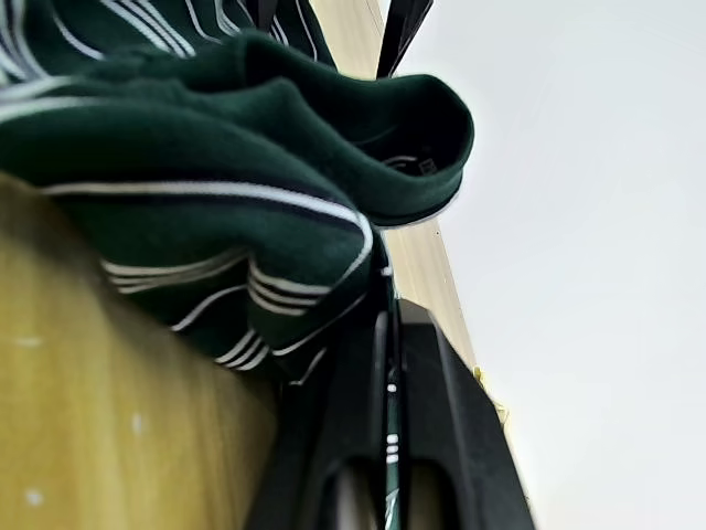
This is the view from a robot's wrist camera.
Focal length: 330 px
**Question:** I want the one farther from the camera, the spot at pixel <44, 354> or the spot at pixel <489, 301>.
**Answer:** the spot at pixel <489, 301>

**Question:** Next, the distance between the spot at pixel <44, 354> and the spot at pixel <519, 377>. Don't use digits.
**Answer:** sixty-two centimetres

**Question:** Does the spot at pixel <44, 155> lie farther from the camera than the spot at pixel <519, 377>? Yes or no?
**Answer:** no

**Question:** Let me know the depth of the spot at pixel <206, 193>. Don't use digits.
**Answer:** six centimetres

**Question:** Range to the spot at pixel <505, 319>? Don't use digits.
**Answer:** fifty-nine centimetres

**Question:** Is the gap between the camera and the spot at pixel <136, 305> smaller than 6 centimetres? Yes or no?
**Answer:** no

